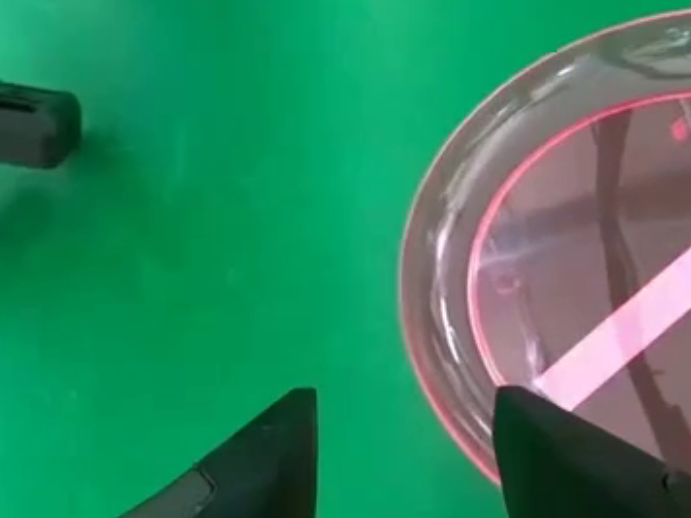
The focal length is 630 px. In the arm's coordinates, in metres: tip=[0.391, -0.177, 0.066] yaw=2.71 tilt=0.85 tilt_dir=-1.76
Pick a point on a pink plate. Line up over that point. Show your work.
Pink plate: pixel (690, 278)
Going straight down, the gripper lands at: (445, 490)
Gap right in the picture ≈ 0.065 m
Gap up in the picture ≈ 0.048 m
Picture right, in the arm's axes = (cos(yaw), sin(yaw)) = (cos(2.71), sin(2.71)) = (-0.908, 0.418)
Picture up, in the arm's axes = (-sin(yaw), cos(yaw)) = (-0.418, -0.908)
Move = gap right × picture right + gap up × picture up = 0.065 × (-0.908, 0.418) + 0.048 × (-0.418, -0.908) = (-0.079, -0.016) m
Goal = tip + move = (0.391, -0.177) + (-0.079, -0.016) = (0.312, -0.193) m
Length of the move = √((-0.079)² + (-0.016)²) = 0.081 m
Lined up to begin with (within 0.02 m)? 0.081 ≥ 0.02, so no
